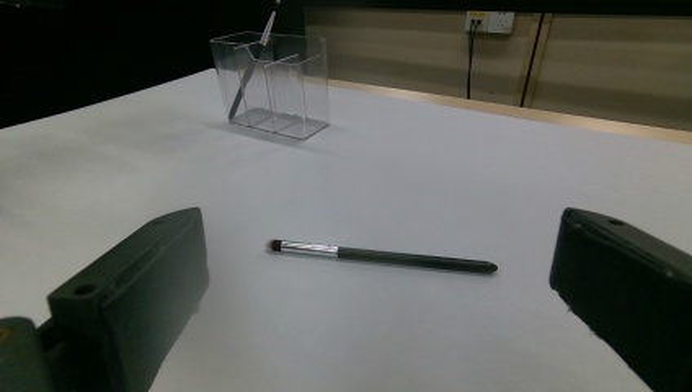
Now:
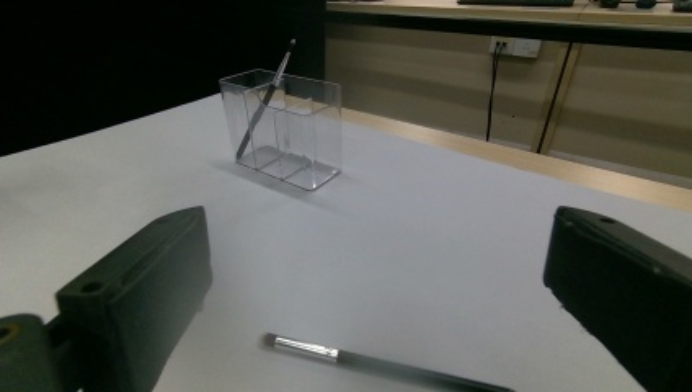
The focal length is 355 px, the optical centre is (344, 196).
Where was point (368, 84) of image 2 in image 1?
[349, 68]
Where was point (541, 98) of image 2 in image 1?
[516, 72]
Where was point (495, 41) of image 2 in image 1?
[470, 19]
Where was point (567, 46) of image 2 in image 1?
[538, 21]
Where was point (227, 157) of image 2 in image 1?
[221, 119]
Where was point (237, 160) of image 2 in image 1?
[230, 120]
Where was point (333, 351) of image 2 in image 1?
[334, 248]
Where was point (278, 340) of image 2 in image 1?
[283, 244]
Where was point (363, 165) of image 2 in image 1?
[349, 118]
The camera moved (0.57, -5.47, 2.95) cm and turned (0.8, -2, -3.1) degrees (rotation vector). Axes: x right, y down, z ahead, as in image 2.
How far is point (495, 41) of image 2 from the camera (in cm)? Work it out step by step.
Same point in image 1: (470, 19)
Lens distortion: small
Corrected for the turn = (470, 19) rotated by (-0.8, 2, 3.1) degrees = (493, 30)
Shift in y = 30 - 41 = -11 px
Pixels from centre = 30 - 196 = -166 px
Depth = (focal length * move down - pixels from centre * move ahead) / shift = (355 * (-5.47) - (-166) * 2.95) / (-11) = (-1941.85 - (-489.7)) / (-11) = -1452.15 / (-11) = 132.0 cm
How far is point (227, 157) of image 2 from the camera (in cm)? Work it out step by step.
Same point in image 1: (221, 119)
Lens distortion: small
Corrected for the turn = (221, 119) rotated by (-0.8, 2, 3.1) degrees = (239, 119)
Shift in y = 119 - 157 = -38 px
Pixels from centre = 119 - 196 = -77 px
Depth = (focal length * move down - pixels from centre * move ahead) / shift = (355 * (-5.47) - (-77) * 2.95) / (-38) = (-1941.85 - (-227.15)) / (-38) = -1714.7 / (-38) = 45.1 cm
